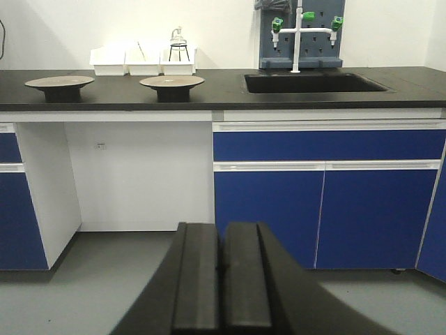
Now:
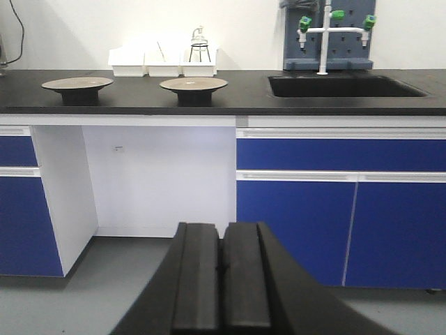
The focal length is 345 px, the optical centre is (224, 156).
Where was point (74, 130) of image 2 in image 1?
[56, 128]
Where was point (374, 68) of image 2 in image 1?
[344, 66]
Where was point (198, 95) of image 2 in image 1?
[176, 92]
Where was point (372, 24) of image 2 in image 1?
[339, 24]
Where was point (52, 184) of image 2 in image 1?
[36, 180]
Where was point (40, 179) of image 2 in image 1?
[24, 174]
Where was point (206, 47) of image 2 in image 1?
[185, 46]
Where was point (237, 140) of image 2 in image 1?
[214, 134]
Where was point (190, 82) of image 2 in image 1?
[169, 80]
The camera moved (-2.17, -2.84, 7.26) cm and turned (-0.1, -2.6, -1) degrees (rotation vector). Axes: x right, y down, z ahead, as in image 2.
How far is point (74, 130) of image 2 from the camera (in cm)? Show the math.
Match in image 1: (56, 128)
Lens distortion: small
Corrected for the turn = (56, 128) rotated by (0.1, 2.6, 1) degrees = (75, 125)
Parallax in y = 125 − 130 = -5 px, too small to triangulate
Depth by eye ≈ 142.2 cm
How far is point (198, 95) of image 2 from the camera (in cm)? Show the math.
Match in image 1: (176, 92)
Lens distortion: small
Corrected for the turn = (176, 92) rotated by (0.1, 2.6, 1) degrees = (193, 91)
Parallax in x = 193 − 198 = -5 px, too small to triangulate
Depth by eye ≈ 110.8 cm
